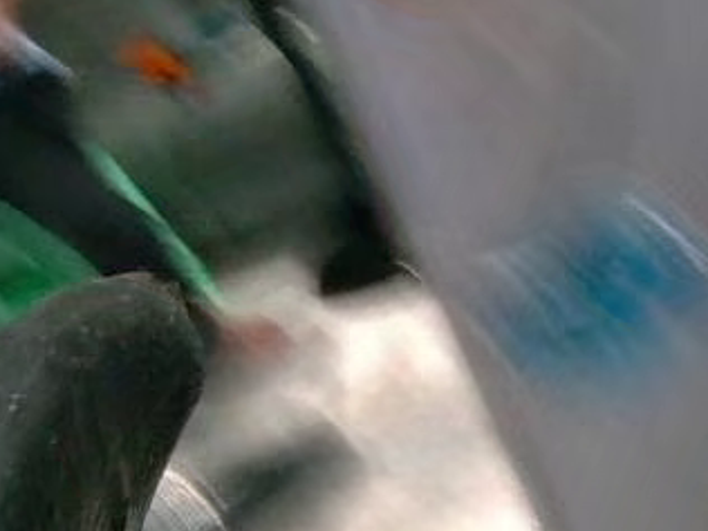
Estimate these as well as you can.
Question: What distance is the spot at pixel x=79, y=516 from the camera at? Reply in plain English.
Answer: Maybe 7.1 cm.

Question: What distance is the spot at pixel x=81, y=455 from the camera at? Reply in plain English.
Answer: Maybe 7.3 cm.

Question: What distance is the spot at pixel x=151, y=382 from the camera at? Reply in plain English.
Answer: Maybe 8.5 cm.

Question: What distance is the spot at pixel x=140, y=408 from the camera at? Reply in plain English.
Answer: Maybe 8.3 cm.

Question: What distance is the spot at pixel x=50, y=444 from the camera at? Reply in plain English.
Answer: Maybe 7.0 cm.

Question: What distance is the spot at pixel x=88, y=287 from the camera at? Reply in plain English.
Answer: Maybe 9.1 cm.

